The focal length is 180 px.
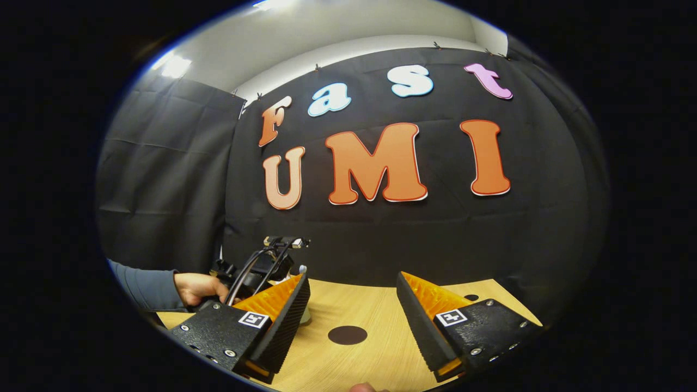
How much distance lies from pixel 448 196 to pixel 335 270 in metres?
0.528

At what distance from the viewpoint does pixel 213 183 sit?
2.771 ft

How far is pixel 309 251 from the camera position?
0.705 m

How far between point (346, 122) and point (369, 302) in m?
0.754

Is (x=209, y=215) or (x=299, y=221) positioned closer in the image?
(x=299, y=221)

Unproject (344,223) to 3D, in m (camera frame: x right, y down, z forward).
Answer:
(-0.021, 0.094, 0.636)

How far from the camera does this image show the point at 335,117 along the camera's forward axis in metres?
0.677

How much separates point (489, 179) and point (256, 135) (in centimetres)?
124.6

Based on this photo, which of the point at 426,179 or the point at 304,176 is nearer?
the point at 426,179

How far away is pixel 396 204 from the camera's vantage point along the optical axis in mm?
549

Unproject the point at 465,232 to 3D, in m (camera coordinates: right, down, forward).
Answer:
(0.358, 0.112, 0.449)

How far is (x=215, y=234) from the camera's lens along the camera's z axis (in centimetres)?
83.4

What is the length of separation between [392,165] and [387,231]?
25.0cm

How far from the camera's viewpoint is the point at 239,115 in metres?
1.023

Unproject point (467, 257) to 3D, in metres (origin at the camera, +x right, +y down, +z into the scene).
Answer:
(0.376, 0.205, 0.440)

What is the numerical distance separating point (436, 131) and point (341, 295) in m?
0.715

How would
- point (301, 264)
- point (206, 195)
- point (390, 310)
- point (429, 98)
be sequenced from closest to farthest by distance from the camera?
point (390, 310) → point (429, 98) → point (301, 264) → point (206, 195)

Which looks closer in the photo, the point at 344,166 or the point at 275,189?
the point at 344,166

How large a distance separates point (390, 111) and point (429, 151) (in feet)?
0.780

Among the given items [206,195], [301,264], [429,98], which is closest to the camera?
[429,98]

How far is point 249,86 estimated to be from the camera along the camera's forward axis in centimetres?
107.4

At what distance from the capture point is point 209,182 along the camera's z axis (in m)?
0.817

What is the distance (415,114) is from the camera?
0.519 m
